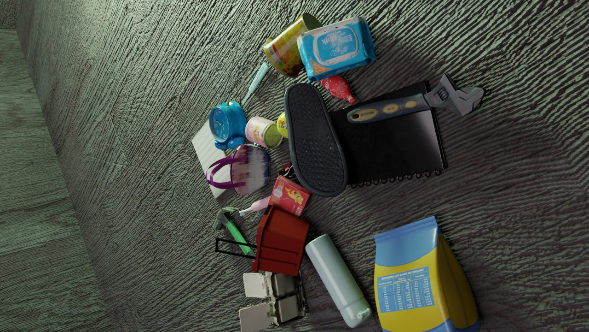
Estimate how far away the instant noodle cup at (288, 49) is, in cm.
90.5
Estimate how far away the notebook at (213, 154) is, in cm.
130.6
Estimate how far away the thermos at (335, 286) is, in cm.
95.4
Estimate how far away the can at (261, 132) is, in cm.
105.4
